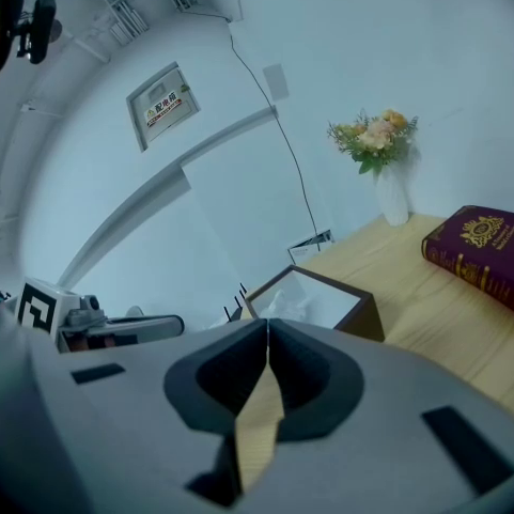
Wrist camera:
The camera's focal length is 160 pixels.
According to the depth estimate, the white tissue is 25.7 centimeters from the camera.
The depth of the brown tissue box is 24.0 centimeters.
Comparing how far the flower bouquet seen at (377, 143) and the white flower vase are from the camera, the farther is the white flower vase.
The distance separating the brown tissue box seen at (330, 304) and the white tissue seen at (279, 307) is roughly 8.4 centimeters.
